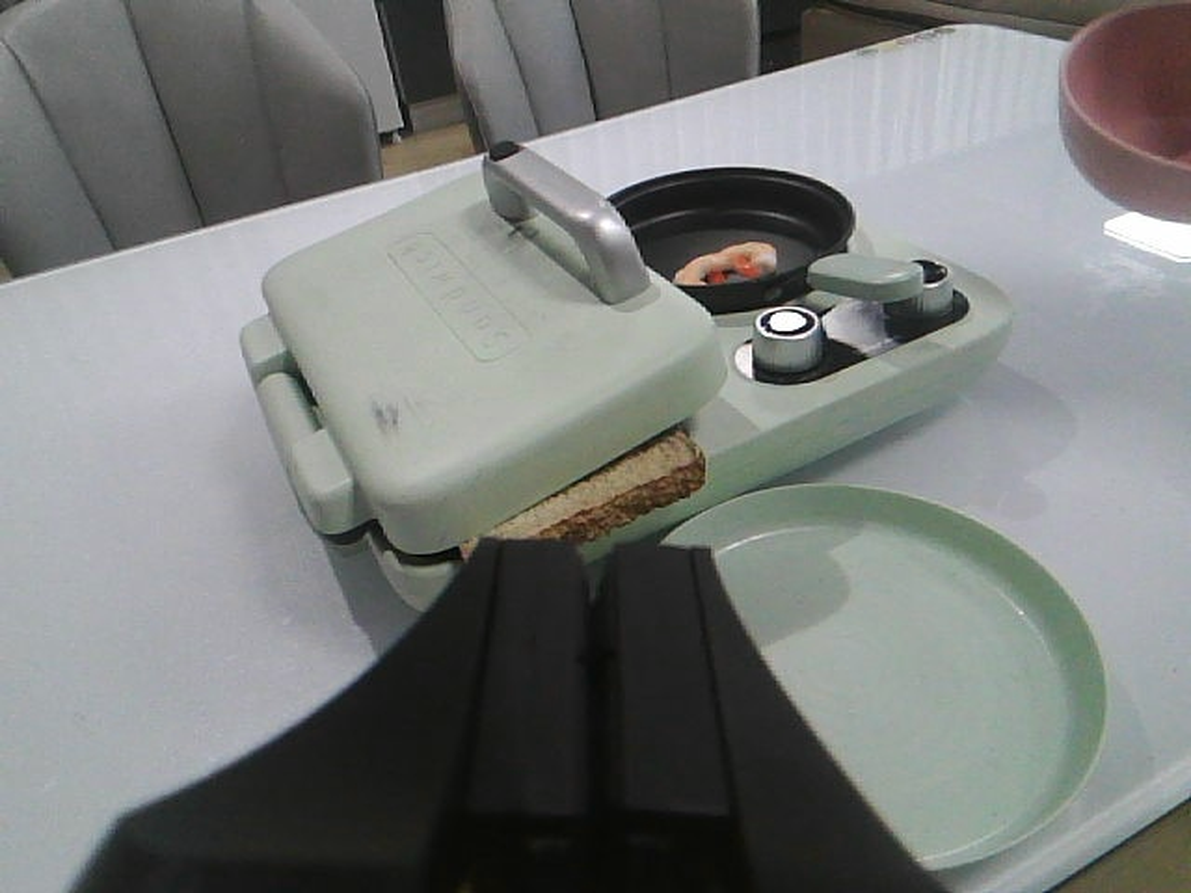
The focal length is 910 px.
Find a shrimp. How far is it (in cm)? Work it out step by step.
Location: (750, 259)
Edges: (678, 271), (774, 256)
Span in pixels = sqrt((774 - 678)^2 + (271 - 256)^2) = 97 px
True span: about 5.7 cm
Depth = focal length * true span / span in pixels = 910 * 5.7 / 97 = 53.5 cm
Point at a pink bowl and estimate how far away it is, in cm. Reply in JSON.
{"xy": [1126, 66], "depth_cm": 47.4}
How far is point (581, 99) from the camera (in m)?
1.416
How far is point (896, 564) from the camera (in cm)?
41.1
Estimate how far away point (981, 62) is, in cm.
98.9
